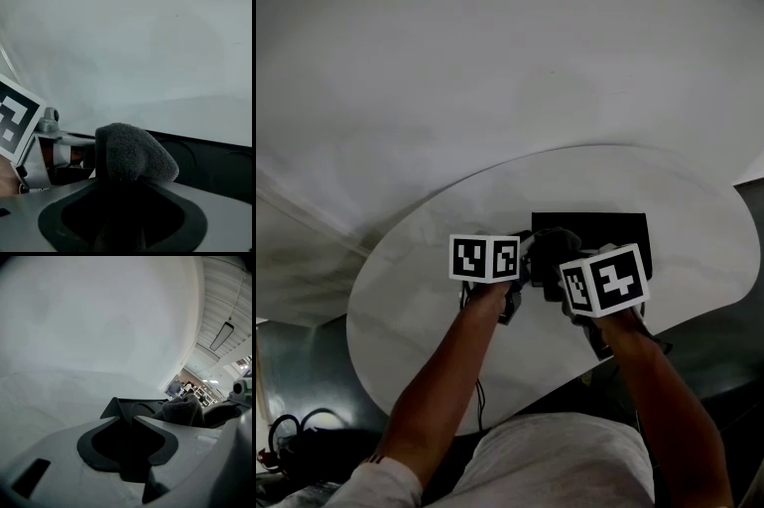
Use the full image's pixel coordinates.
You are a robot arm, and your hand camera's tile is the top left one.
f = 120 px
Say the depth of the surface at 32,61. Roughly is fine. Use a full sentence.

The camera is separated from the surface at 32,61 by 15 inches.

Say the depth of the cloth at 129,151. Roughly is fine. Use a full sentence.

The camera is separated from the cloth at 129,151 by 4 inches.

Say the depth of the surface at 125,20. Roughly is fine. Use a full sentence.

The camera is separated from the surface at 125,20 by 10 inches.

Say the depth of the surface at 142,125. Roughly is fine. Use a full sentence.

The camera is separated from the surface at 142,125 by 15 inches.

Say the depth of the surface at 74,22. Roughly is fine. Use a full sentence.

The camera is separated from the surface at 74,22 by 11 inches.

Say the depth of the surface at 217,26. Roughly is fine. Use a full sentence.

The camera is separated from the surface at 217,26 by 8 inches.

